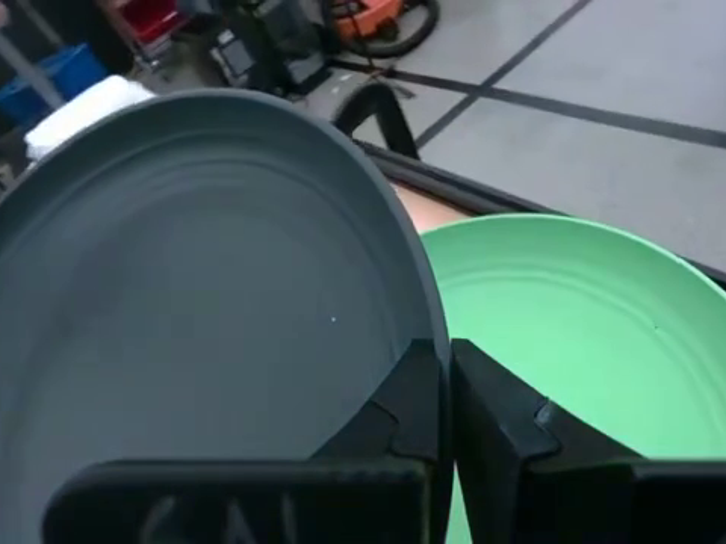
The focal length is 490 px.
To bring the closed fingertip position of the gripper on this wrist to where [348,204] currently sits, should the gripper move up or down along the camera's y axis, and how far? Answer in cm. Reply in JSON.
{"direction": "up", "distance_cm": 3.7}

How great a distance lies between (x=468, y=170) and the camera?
68.85 inches

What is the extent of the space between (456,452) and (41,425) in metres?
0.132

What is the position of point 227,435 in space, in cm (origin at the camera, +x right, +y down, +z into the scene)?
(-3.6, 4.4, 13.2)

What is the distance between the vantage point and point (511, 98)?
194.3cm

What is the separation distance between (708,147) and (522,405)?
5.564 feet

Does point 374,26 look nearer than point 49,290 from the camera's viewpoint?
No

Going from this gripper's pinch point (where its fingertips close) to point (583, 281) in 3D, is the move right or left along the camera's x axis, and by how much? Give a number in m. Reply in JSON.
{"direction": "right", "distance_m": 0.102}

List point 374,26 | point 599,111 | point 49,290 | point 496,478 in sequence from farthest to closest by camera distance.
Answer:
point 374,26 → point 599,111 → point 49,290 → point 496,478

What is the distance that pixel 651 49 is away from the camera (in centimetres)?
178.3

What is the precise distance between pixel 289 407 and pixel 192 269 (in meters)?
0.052

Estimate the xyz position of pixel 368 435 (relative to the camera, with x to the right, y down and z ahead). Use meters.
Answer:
(0.001, 0.021, 0.063)

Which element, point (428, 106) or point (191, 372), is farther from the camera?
point (428, 106)

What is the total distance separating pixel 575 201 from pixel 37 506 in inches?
60.03

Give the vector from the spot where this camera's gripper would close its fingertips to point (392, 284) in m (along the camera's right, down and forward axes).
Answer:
(-0.009, -0.016, 0.015)

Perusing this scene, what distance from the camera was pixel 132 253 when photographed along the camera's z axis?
0.157m

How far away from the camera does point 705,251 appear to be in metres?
1.164

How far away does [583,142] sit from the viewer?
1.604m

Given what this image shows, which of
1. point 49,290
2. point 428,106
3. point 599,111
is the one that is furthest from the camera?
point 428,106

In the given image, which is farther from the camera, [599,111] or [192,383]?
[599,111]

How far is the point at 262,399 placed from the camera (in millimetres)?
132

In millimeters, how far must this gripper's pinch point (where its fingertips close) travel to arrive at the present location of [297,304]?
45

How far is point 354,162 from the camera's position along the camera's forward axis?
12.6cm

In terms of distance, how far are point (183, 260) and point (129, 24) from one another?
3591mm

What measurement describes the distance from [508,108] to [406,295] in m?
1.985

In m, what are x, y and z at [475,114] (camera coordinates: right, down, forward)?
(0.462, -0.645, 1.969)

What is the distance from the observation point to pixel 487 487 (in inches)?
2.83
